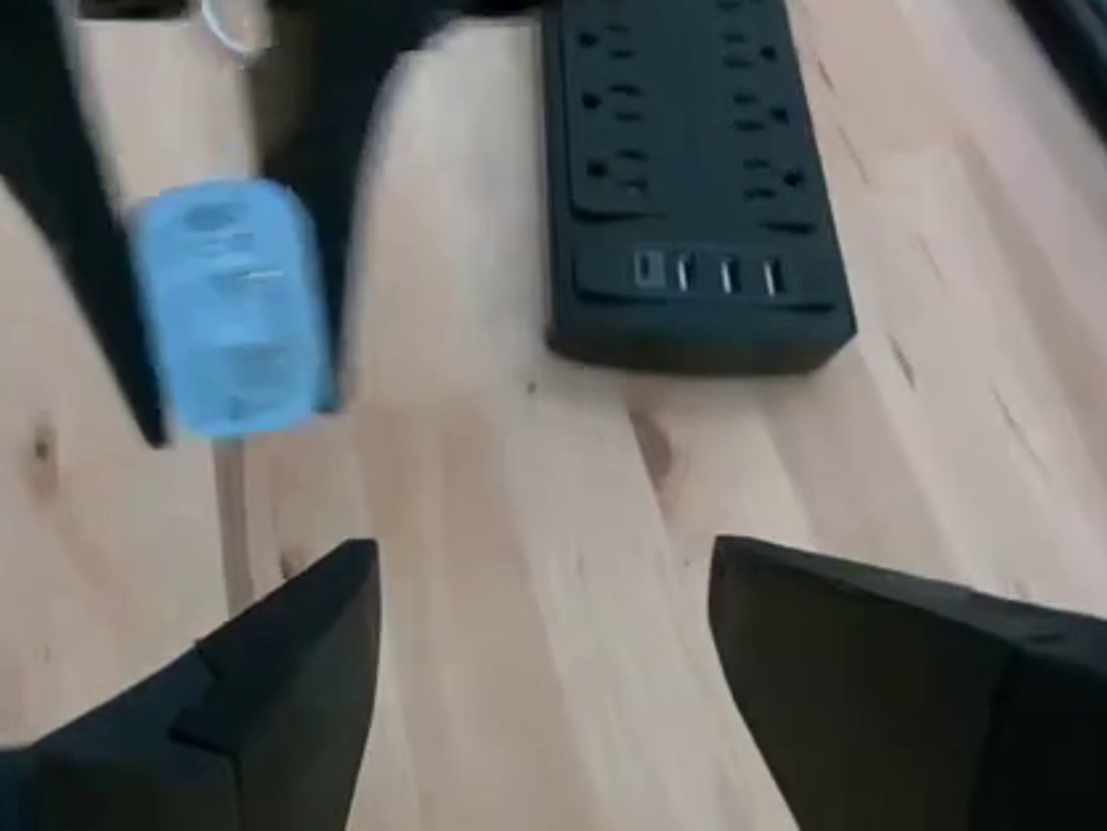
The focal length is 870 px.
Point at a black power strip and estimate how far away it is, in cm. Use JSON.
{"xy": [696, 248], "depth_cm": 28.0}
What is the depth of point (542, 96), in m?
0.338
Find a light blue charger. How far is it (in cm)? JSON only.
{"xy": [224, 234], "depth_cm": 14.7}
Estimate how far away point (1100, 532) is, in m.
0.271
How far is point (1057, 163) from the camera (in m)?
0.342
